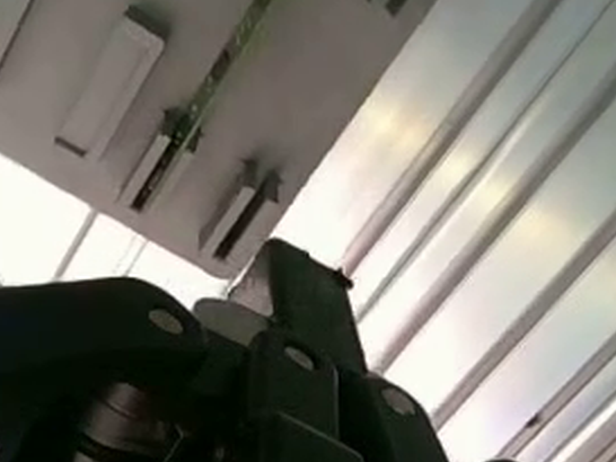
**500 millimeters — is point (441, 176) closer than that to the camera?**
yes

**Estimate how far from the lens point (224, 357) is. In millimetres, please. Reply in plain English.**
I'd say 123 millimeters.

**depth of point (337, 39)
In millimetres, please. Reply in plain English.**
Close to 331 millimeters.

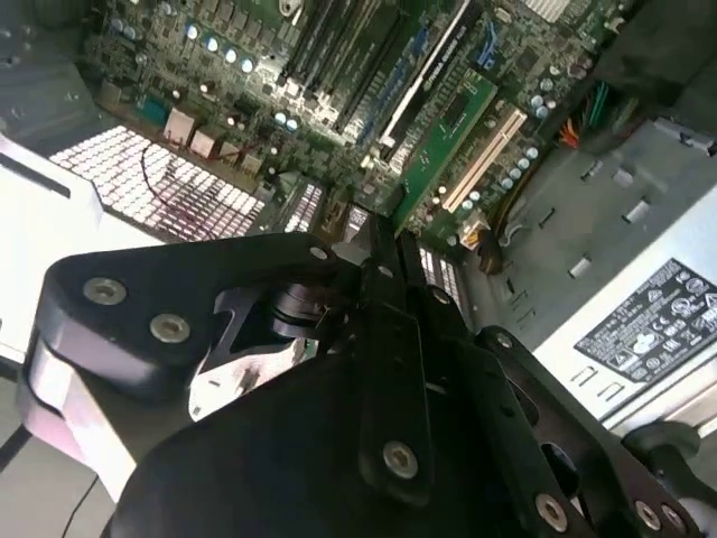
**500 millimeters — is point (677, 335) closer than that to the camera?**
yes

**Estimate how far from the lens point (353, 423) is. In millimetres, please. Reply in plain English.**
I'd say 73 millimeters.

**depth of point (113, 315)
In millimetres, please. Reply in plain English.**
Close to 71 millimeters.

